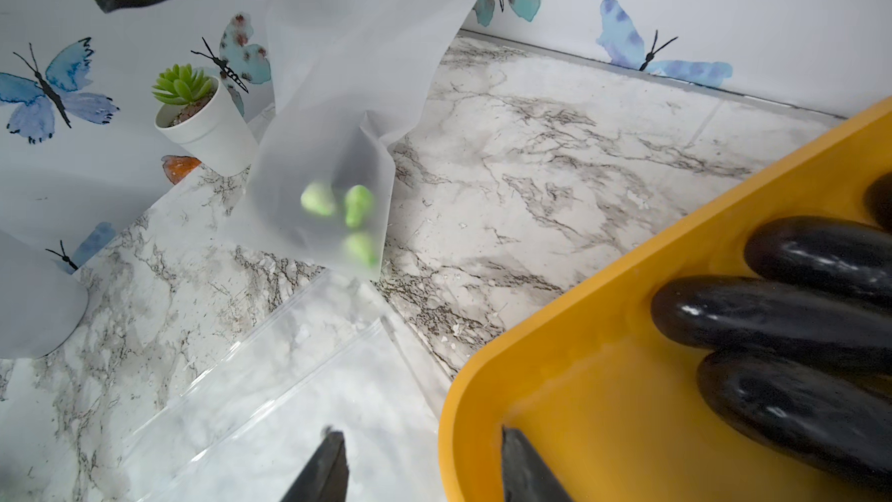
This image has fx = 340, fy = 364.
1. Is the eggplant @ <803, 411> most distant from the left or right edge of the photo?
A: left
B: right
A: left
2. Measuring the gap starting at the gripper and ending at the eggplant @ <803, 411>, which direction would the ruler point, from the camera's view, right or left?
A: right
B: left
A: right
3. Where would the yellow tray @ <683, 493> land, top or bottom, once the image is given a quarter-turn clockwise?
A: top
B: bottom
B: bottom
